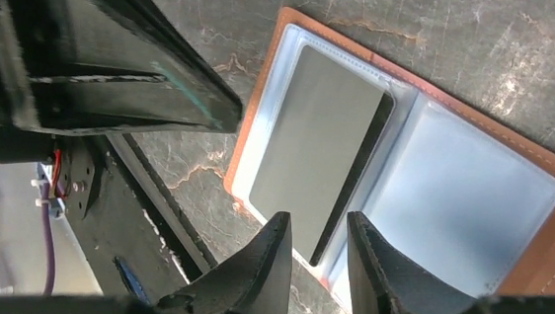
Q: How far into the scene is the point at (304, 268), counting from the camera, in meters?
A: 0.210 meters.
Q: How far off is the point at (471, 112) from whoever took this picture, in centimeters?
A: Somewhere near 14.3 centimeters.
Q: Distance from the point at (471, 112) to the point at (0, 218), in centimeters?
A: Estimated: 71.3 centimeters.
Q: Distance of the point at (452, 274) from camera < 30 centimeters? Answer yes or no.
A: yes
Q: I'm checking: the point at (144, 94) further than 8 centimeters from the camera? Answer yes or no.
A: yes
